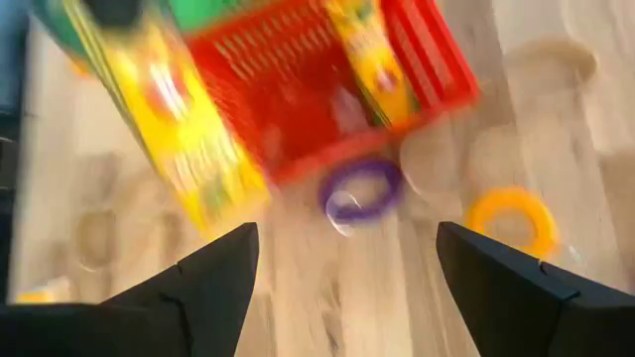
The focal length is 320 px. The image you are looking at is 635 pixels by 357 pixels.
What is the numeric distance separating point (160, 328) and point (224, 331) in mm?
29

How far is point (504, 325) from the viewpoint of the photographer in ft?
0.24

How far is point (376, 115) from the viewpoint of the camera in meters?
0.21

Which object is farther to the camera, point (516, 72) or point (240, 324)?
point (516, 72)

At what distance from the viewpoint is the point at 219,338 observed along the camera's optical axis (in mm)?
74

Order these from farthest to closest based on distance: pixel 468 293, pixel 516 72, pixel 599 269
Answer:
pixel 516 72, pixel 599 269, pixel 468 293

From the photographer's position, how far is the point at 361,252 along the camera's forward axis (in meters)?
0.22

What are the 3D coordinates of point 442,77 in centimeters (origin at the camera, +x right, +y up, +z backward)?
(7.1, 6.1, -19.4)

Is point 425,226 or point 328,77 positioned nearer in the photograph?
point 425,226

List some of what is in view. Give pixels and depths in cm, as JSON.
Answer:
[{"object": "basket packet", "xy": [365, 50], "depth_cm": 20.4}]

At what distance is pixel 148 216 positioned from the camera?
0.820ft

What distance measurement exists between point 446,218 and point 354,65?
11.8cm

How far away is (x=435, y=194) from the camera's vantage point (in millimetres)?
219

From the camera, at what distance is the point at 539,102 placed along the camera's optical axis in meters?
0.22

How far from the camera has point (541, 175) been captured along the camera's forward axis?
0.689 feet

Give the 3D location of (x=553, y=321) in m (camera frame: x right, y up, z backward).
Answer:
(0.044, -0.027, -0.061)

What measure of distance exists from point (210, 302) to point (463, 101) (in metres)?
0.16

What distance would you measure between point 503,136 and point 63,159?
1.145ft
